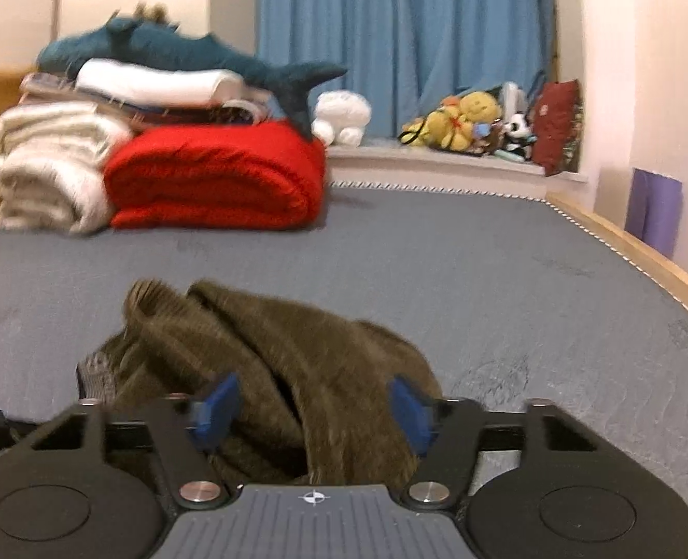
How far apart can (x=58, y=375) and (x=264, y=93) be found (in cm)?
96.5

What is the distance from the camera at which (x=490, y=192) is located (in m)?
1.405

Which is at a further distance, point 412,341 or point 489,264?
point 489,264

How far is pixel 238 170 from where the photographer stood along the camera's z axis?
2.950 feet

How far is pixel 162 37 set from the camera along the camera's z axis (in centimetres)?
98.4

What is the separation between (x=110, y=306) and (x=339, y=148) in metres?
1.015

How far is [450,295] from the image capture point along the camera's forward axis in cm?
71.7

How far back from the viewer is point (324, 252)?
2.900ft

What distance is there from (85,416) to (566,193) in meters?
1.636

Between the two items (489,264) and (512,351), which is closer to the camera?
(512,351)

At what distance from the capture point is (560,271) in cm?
83.1

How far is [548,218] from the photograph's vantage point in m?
1.190

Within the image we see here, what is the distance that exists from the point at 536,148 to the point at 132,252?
4.823ft

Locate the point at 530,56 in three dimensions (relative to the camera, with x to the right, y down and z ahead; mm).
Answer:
(1013, -1186, 1666)

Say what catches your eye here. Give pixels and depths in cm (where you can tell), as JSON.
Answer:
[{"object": "plush shark", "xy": [194, 52], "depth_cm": 99.0}, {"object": "bunched pants", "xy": [277, 350]}, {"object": "red folded duvet", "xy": [220, 179], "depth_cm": 92.6}]

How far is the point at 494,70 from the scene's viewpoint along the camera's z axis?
1.770m

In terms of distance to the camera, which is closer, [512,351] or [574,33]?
[512,351]

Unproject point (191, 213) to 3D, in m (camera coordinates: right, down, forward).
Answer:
(-0.406, -0.179, 0.979)
